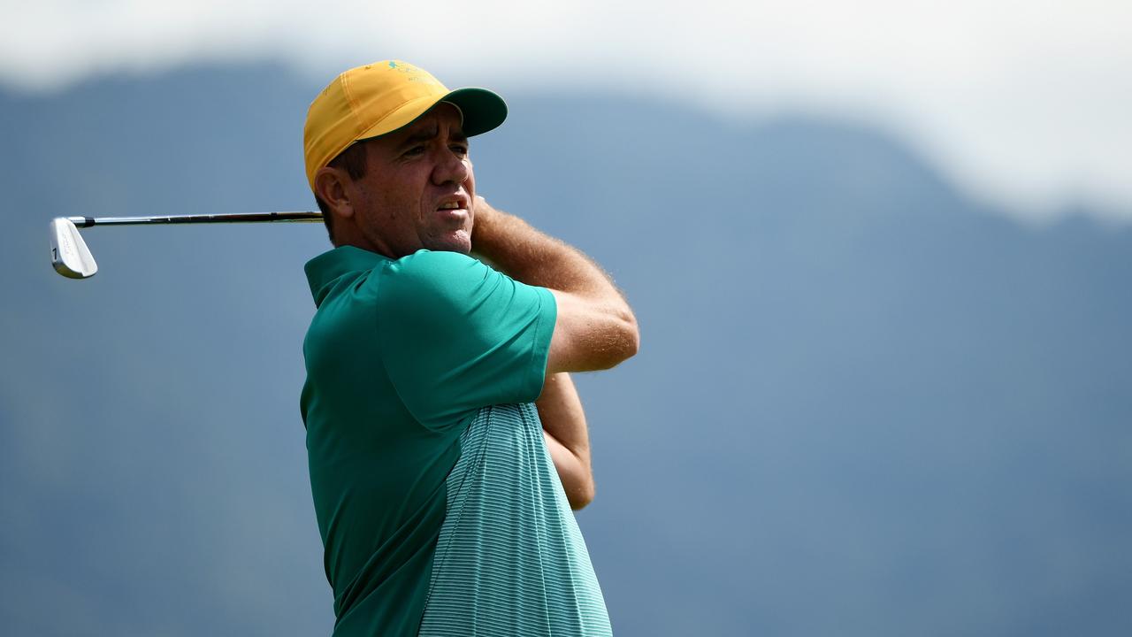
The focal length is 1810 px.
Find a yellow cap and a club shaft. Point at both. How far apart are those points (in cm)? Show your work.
Yellow cap: pixel (386, 108), depth ~ 213.7 cm
Club shaft: pixel (198, 220), depth ~ 260.3 cm
Difference across the image ~ 33.4 cm
Depth difference = 260.3 - 213.7 = 46.6 cm
Distance = sqrt(difference across the image**2 + depth difference**2) = sqrt(33.4**2 + 46.6**2) = 57.3 cm
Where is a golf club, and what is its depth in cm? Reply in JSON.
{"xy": [83, 257], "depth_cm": 261.9}
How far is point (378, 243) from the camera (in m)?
2.190
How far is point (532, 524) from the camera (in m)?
1.957
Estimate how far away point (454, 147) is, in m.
2.219
